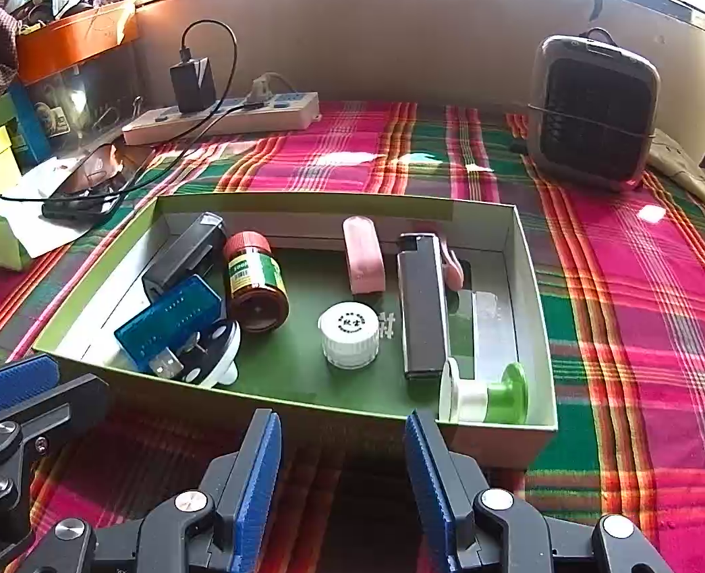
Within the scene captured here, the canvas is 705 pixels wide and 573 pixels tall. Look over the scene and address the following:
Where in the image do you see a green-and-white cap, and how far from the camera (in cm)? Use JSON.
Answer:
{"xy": [484, 394], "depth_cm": 14.9}

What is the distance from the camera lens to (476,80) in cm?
49.0

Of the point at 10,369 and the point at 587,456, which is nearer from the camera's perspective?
the point at 10,369

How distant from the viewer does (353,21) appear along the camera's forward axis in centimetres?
48.6

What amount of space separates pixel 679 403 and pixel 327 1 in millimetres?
587

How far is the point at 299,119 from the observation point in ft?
1.424

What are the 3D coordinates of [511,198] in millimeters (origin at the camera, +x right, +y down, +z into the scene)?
(128, -73, 315)

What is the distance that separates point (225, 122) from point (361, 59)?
21.4 cm

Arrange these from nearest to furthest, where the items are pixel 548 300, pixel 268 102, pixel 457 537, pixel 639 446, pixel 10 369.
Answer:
pixel 457 537
pixel 10 369
pixel 639 446
pixel 548 300
pixel 268 102

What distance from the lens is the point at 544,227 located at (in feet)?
0.927

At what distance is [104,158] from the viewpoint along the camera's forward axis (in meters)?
0.388

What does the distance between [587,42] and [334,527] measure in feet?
1.281

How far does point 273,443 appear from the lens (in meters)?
0.103

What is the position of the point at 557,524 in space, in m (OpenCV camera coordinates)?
(0.044, 0.049, 0.069)

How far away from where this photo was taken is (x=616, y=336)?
7.95 inches

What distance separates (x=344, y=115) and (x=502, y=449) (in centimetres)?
43.4

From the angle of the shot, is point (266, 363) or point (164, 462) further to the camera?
point (266, 363)

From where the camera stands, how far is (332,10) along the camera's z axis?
483 mm
